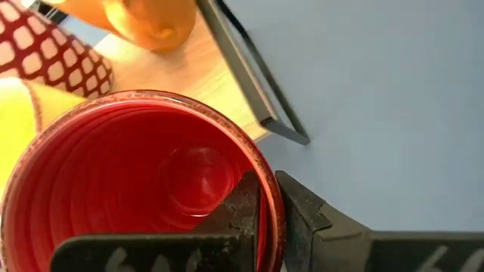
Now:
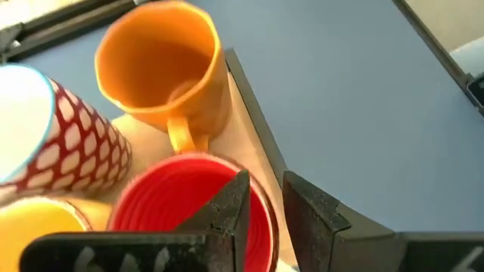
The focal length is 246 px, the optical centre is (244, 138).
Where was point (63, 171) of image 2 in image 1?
[27, 70]
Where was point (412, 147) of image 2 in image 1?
[437, 18]
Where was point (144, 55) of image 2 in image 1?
out of view
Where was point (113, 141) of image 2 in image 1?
[80, 52]
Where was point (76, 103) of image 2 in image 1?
[23, 10]
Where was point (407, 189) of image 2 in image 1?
[430, 70]
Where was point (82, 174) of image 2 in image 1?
[51, 77]
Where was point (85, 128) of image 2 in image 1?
[39, 33]
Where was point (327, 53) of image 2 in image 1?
out of view
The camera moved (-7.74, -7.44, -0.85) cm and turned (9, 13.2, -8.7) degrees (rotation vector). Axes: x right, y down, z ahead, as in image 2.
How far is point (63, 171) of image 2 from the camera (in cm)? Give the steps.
Same point in image 1: (27, 70)
Lens distortion: small
Without the rotation = (27, 70) rotated by (-9, -13.2, 8.7) degrees = (-71, 54)
Disparity in x = -71 - 63 = -134 px
Pixels from centre = -71 - 244 = -315 px
Depth = (focal length * move right - pixels from centre * move ahead) / disparity = (246 * (-7.74) - (-315) * (-0.85)) / (-134) = (-1904.04 - 267.75) / (-134) = -2171.79 / (-134) = 16.2 cm
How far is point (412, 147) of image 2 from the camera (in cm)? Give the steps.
Same point in image 1: (437, 18)
Lens distortion: small
Without the rotation = (437, 18) rotated by (-9, -13.2, 8.7) degrees = (362, 96)
Disparity in y = 96 - 147 = -51 px
Pixels from centre = 96 - 138 = -42 px
Depth = (focal length * move down - pixels from centre * move ahead) / disparity = (246 * (-7.44) - (-42) * (-0.85)) / (-51) = (-1830.24 - 35.7) / (-51) = -1865.94 / (-51) = 36.6 cm
